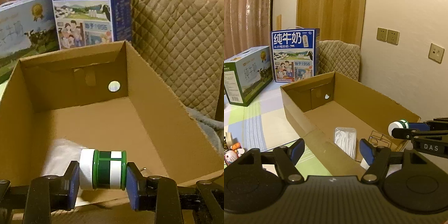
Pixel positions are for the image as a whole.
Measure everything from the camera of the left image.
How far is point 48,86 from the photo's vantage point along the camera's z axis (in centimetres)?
44.3

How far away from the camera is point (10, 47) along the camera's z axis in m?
0.599

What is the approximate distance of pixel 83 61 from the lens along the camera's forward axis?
0.430 meters

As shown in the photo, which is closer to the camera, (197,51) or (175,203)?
(175,203)

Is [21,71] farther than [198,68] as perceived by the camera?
No

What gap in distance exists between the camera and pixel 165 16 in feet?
2.216

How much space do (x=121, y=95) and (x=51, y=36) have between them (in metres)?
0.385

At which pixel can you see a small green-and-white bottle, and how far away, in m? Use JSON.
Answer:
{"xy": [103, 170], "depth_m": 0.135}

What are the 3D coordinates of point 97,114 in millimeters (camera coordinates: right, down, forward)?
(-29, 6, 457)

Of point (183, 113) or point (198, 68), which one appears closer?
point (183, 113)

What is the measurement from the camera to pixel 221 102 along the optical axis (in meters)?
0.937

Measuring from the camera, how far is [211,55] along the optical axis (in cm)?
74.1

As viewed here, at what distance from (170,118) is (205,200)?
0.688 feet

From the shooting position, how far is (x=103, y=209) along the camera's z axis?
14.7 centimetres

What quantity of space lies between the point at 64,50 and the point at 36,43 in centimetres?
31.8

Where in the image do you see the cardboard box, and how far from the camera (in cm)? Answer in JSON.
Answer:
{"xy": [146, 90], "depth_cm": 36.6}

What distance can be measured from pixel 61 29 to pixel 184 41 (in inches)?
15.95

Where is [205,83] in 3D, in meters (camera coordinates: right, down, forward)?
(0.346, -0.104, 0.792)

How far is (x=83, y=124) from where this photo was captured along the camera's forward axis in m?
0.438
